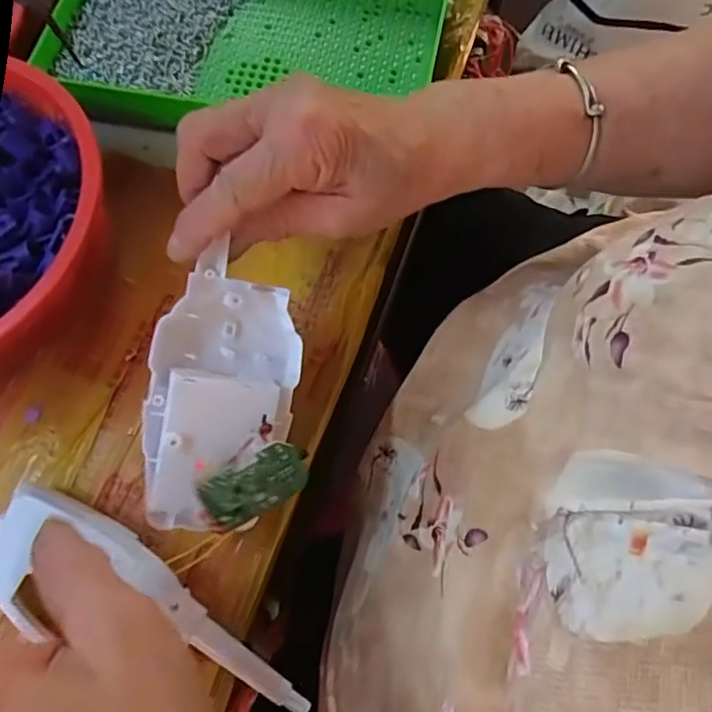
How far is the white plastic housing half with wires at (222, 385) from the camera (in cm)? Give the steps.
Edges: (228, 238), (197, 530)
Real span ≈ 12.9 cm
Span in the image = √((228 − 197)² + (530 − 238)²) = 294 px
Focal length ≈ 590 px
Depth = focal length × real span / span in the image = 590 × 12.9 / 294 = 25.9 cm
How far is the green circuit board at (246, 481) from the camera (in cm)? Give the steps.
Edges: (205, 511), (305, 459)
Real span ≈ 4.8 cm
Span in the image = √((305 − 205)² + (511 − 459)²) = 113 px
Depth = focal length × real span / span in the image = 590 × 4.8 / 113 = 25.1 cm
